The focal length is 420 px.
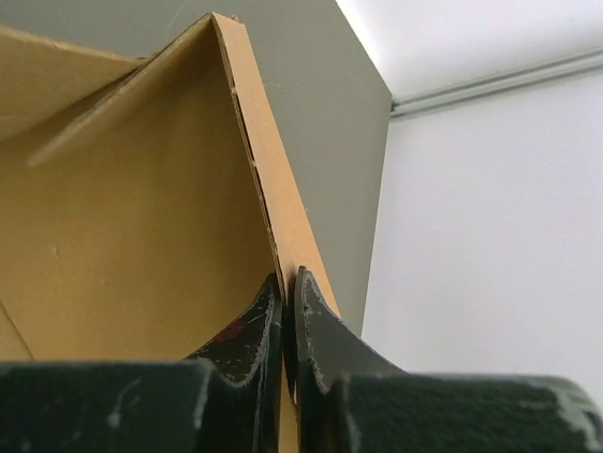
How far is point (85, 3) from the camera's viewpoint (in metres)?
0.28

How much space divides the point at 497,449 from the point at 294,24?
53.2 centimetres

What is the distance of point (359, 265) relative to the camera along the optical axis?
0.58 m

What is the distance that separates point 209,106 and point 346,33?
50.2 cm

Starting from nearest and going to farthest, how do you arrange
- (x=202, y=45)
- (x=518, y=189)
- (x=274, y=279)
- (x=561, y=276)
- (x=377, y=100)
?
(x=274, y=279) → (x=202, y=45) → (x=561, y=276) → (x=518, y=189) → (x=377, y=100)

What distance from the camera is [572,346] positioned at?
1.573ft

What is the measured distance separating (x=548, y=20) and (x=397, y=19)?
21.4 centimetres

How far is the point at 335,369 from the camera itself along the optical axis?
0.226 ft

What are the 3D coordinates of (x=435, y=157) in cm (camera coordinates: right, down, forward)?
(22.7, -11.8, 71.2)

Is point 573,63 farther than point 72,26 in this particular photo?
Yes

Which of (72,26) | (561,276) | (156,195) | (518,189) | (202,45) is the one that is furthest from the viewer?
(518,189)

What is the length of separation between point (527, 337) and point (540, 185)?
0.22 meters

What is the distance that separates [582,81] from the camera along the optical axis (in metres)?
0.63

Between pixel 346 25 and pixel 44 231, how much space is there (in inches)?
21.28

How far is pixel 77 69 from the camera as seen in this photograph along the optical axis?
159 millimetres

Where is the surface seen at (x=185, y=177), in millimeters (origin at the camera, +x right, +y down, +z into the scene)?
(-51, -21, 182)

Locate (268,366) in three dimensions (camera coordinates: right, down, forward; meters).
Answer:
(-0.005, 0.023, 0.069)

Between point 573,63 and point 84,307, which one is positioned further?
point 573,63

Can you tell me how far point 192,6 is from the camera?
1.185 feet

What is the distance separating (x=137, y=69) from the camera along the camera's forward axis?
16.7 centimetres

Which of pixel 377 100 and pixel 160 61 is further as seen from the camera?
pixel 377 100

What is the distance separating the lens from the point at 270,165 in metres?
0.14

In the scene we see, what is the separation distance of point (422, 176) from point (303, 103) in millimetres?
296
